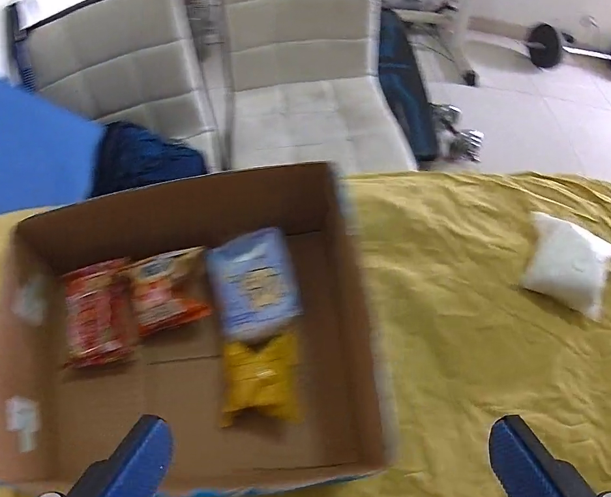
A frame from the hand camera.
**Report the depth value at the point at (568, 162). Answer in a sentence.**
In camera coordinates, the point at (568, 162) has a depth of 1.454 m.

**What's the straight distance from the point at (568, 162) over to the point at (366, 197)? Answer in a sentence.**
Measured in 3D, the distance from the point at (568, 162) to the point at (366, 197) is 1.518 m.

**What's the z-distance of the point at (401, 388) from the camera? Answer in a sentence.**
Relative to the camera, the point at (401, 388) sits at a depth of 0.347 m.

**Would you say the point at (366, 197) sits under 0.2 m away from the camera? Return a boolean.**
false

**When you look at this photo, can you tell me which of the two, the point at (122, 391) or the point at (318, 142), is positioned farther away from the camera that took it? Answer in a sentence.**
Between the point at (318, 142) and the point at (122, 391), the one that lies farther from the camera is the point at (318, 142).

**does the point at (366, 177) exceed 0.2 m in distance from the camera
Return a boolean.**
true

